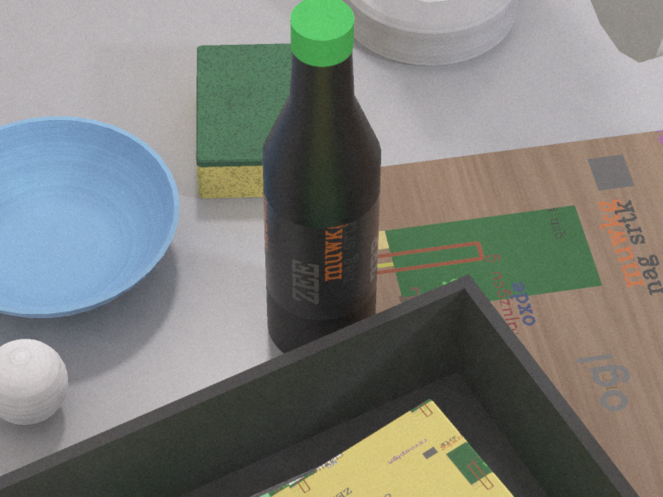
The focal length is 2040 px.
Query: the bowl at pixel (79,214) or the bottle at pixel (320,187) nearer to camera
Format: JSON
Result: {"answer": "bottle"}
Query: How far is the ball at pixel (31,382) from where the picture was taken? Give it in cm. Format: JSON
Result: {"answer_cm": 105.5}
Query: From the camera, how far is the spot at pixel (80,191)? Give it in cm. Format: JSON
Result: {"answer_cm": 118.6}
